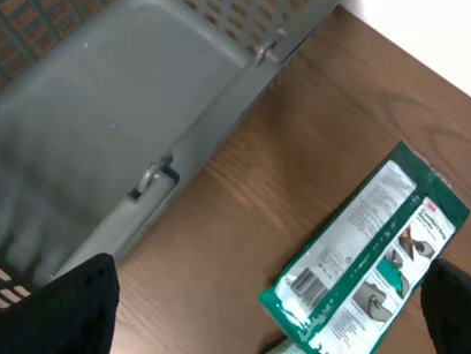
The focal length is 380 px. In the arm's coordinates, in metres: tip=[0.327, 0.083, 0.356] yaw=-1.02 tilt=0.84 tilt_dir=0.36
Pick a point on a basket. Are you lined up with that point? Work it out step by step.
Basket: pixel (93, 107)
Where the gripper would land, going straight down: (205, 284)
Error right in the picture ≈ -0.154 m
Error up in the picture ≈ 0.205 m
Picture right, in the arm's axes = (cos(yaw), sin(yaw)) = (cos(-1.02), sin(-1.02)) = (0.523, -0.852)
Picture up, in the arm's axes = (-sin(yaw), cos(yaw)) = (0.852, 0.523)
Move = error right × picture right + error up × picture up = -0.154 × (0.523, -0.852) + 0.205 × (0.852, 0.523) = (0.094, 0.238) m
Goal = tip + move = (0.327, 0.083) + (0.094, 0.238) = (0.421, 0.321) m
Length of the move = √(0.094² + 0.238²) = 0.256 m
Lined up (within 0.02 m)? 0.256 ≥ 0.02, so no
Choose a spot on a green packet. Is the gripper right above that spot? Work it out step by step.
Green packet: pixel (334, 301)
Where the gripper would land, going straight down: (205, 284)
Error right in the picture ≈ 0.144 m
Error up in the picture ≈ -0.016 m
Picture right, in the arm's axes = (cos(yaw), sin(yaw)) = (cos(-1.02), sin(-1.02)) = (0.523, -0.852)
Picture up, in the arm's axes = (-sin(yaw), cos(yaw)) = (0.852, 0.523)
Move = error right × picture right + error up × picture up = 0.144 × (0.523, -0.852) + (-0.016) × (0.852, 0.523) = (0.062, -0.131) m
Goal = tip + move = (0.327, 0.083) + (0.062, -0.131) = (0.389, -0.048) m
Length of the move = √(0.062² + (-0.131)²) = 0.145 m
Lined up (within 0.02 m)? 0.145 ≥ 0.02, so no
